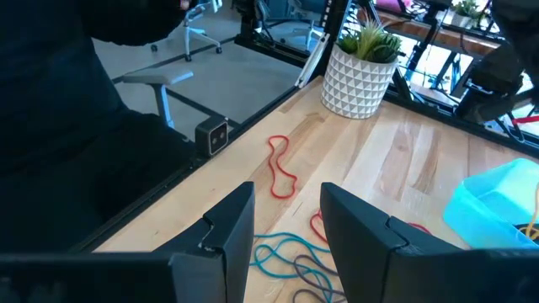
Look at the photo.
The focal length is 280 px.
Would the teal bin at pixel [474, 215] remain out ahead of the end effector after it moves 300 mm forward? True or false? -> false
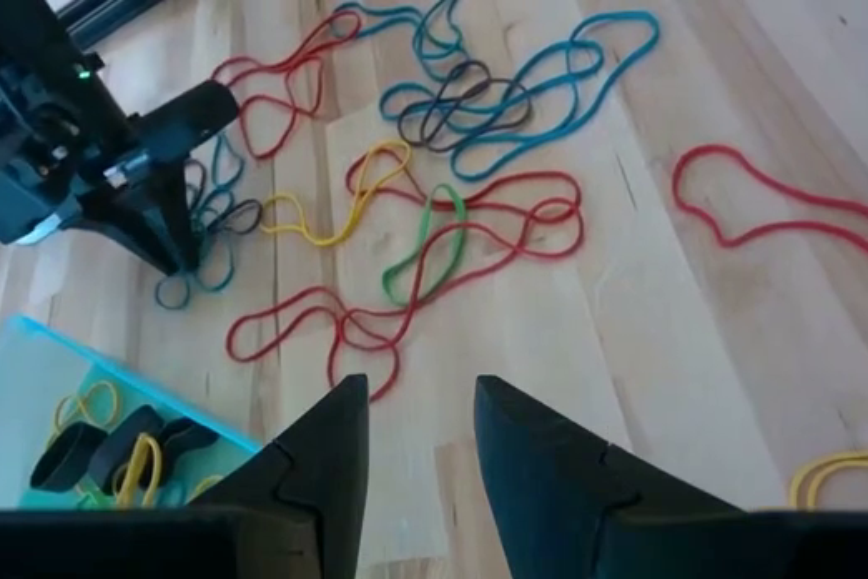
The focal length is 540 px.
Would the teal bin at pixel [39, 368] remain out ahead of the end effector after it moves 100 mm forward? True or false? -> true
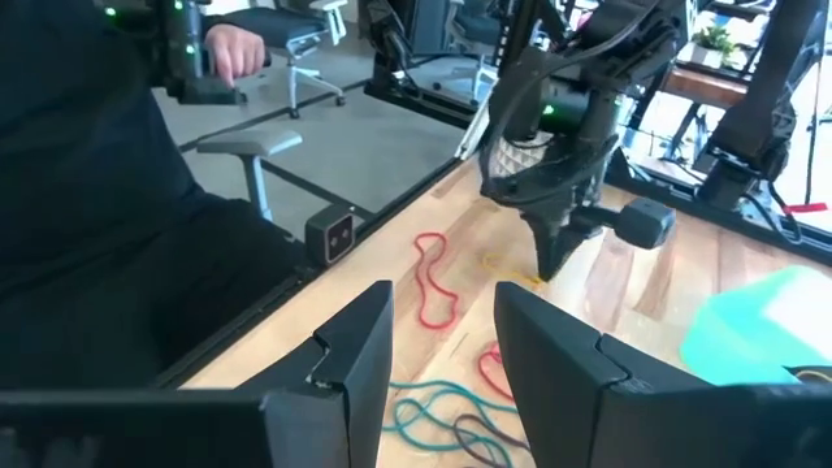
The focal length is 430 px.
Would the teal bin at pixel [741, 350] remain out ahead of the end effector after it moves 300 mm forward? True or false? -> false
